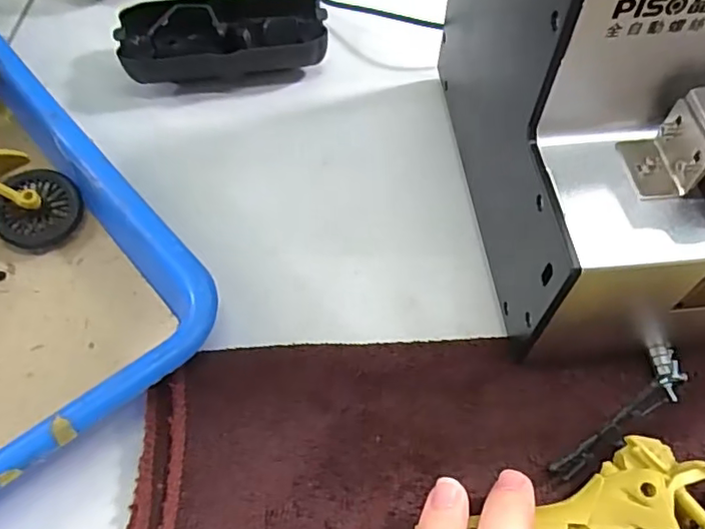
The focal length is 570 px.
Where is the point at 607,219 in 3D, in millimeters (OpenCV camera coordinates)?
(81, -14, 177)

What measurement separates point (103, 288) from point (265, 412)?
9.4 cm

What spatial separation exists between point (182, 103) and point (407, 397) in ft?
0.679

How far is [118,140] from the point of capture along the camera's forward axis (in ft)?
0.974

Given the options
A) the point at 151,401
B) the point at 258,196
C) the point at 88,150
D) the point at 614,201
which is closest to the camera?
the point at 614,201

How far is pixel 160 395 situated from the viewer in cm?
21.9

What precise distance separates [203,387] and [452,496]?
102 millimetres

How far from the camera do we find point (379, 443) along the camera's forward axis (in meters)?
0.216

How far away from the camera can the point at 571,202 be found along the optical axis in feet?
0.594

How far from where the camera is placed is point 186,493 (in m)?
0.206

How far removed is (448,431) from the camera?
8.59 inches

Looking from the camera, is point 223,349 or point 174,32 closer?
point 223,349

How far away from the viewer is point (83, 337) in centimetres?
24.1

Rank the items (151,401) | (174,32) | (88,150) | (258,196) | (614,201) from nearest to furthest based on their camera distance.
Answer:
(614,201)
(151,401)
(88,150)
(258,196)
(174,32)

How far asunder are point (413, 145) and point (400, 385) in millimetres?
133

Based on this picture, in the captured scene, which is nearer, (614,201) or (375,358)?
(614,201)

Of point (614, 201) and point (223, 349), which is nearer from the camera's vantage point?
point (614, 201)

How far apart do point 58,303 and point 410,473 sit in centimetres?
16.6

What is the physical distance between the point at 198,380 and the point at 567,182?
0.155 meters

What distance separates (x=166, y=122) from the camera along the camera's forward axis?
308mm

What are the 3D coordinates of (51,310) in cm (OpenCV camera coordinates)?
(-13.0, 2.0, 24.9)

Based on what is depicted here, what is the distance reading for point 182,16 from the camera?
31.8cm

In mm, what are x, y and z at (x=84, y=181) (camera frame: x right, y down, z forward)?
(-122, -38, 262)
